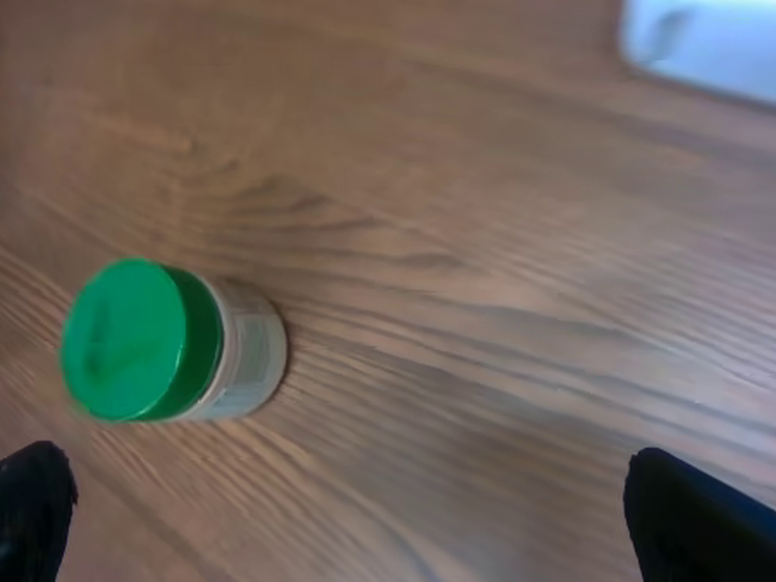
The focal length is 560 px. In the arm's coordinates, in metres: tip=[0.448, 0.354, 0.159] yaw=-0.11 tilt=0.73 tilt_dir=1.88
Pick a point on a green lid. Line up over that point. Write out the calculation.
Green lid: at (145, 326)
Going straight down, the gripper lands at: (489, 429)
Error right in the image ≈ -0.117 m
Error up in the image ≈ 0.039 m
Image right, in the arm's axes = (cos(yaw), sin(yaw)) = (cos(-0.11), sin(-0.11)) = (0.994, -0.110)
Image up, in the arm's axes = (-sin(yaw), cos(yaw)) = (0.110, 0.994)
Move = error right × image right + error up × image up = -0.117 × (0.994, -0.110) + 0.039 × (0.110, 0.994) = (-0.112, 0.052) m
Target = tip + move = (0.448, 0.354) + (-0.112, 0.052) = (0.336, 0.406) m
Length of the move = √((-0.112)² + 0.052²) = 0.123 m
Already lined up (within 0.02 m)? 0.123 ≥ 0.02, so no
